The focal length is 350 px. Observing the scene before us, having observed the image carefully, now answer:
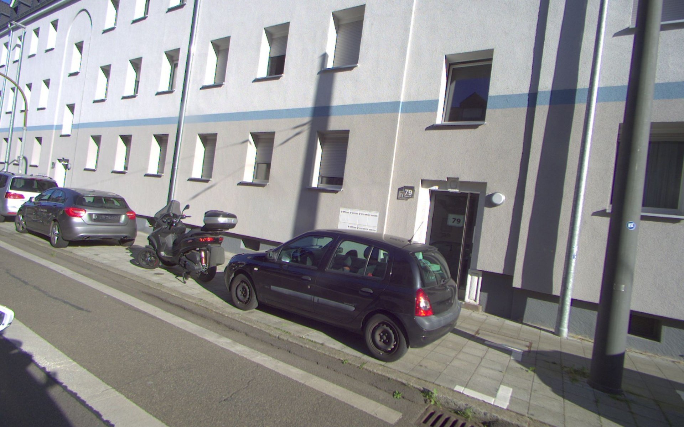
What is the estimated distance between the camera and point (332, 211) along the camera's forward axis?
29.3 feet

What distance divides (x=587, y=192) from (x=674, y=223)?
1.25 metres

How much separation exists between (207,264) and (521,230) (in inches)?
236

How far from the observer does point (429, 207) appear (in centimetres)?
804

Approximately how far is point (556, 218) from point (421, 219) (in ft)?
8.59

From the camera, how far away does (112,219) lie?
29.9ft

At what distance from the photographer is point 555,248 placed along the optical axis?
6.37 metres

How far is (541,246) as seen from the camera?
6487mm

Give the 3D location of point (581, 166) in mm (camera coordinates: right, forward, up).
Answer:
(4121, 6095, 947)

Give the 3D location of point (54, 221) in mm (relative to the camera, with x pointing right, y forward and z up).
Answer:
(-7240, 8806, 29)

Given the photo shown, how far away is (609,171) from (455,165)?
103 inches

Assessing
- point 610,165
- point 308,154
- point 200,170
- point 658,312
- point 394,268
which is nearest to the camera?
point 394,268

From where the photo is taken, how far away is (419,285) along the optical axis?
4.06 m

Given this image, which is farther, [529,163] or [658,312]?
[529,163]

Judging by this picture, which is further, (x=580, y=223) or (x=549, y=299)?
(x=549, y=299)

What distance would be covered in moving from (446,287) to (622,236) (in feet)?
6.71

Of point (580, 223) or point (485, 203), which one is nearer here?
point (580, 223)

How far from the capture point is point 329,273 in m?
4.64

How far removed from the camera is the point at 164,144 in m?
13.6

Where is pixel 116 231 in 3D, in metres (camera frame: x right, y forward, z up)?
(-5.88, 9.09, -0.22)

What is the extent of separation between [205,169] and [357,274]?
30.0 ft

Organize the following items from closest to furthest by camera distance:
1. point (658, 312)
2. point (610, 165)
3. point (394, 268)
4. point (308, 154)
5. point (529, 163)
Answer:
point (394, 268) < point (658, 312) < point (610, 165) < point (529, 163) < point (308, 154)

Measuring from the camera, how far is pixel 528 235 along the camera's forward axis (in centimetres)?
661
